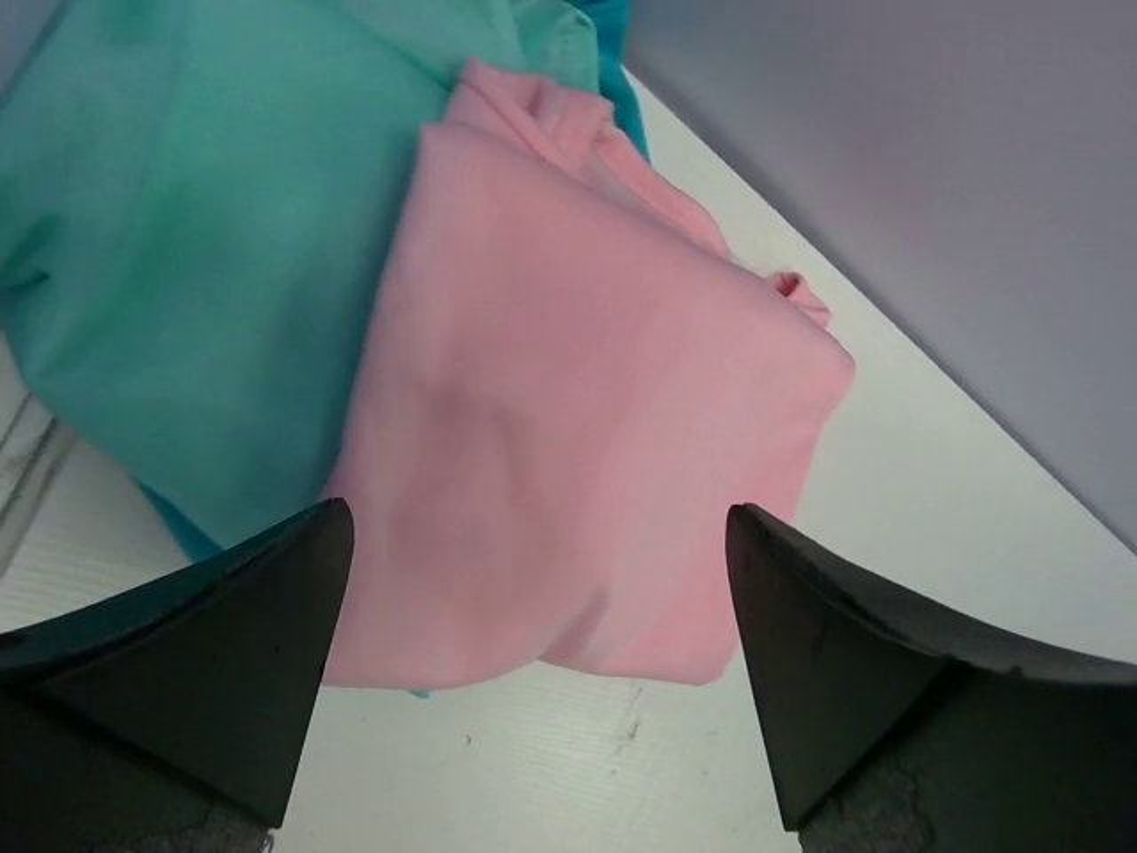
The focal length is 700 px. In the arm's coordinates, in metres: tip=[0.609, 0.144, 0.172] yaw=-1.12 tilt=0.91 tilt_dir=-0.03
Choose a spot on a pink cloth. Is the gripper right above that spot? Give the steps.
Pink cloth: pixel (581, 382)
Spot straight below the gripper: (425, 466)
Offset right in the picture ≈ 0.058 m
Offset up in the picture ≈ 0.024 m
Picture right, in the arm's axes = (cos(yaw), sin(yaw)) = (cos(-1.12), sin(-1.12)) = (0.436, -0.900)
Picture up, in the arm's axes = (-sin(yaw), cos(yaw)) = (0.900, 0.436)
Move = offset right × picture right + offset up × picture up = 0.058 × (0.436, -0.900) + 0.024 × (0.900, 0.436) = (0.047, -0.042) m
New position = tip + move = (0.609, 0.144) + (0.047, -0.042) = (0.656, 0.102) m
Distance to move = √(0.047² + (-0.042)²) = 0.063 m
Lined up (within 0.02 m)? 0.063 ≥ 0.02, so no
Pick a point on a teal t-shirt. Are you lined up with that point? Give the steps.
Teal t-shirt: pixel (206, 155)
Spot straight below the gripper: (425, 466)
Offset right in the picture ≈ -0.056 m
Offset up in the picture ≈ 0.089 m
Picture right, in the arm's axes = (cos(yaw), sin(yaw)) = (cos(-1.12), sin(-1.12)) = (0.436, -0.900)
Picture up, in the arm's axes = (-sin(yaw), cos(yaw)) = (0.900, 0.436)
Move = offset right × picture right + offset up × picture up = -0.056 × (0.436, -0.900) + 0.089 × (0.900, 0.436) = (0.056, 0.089) m
New position = tip + move = (0.609, 0.144) + (0.056, 0.089) = (0.665, 0.233) m
Distance to move = √(0.056² + 0.089²) = 0.105 m
Lined up (within 0.02 m)? 0.105 ≥ 0.02, so no
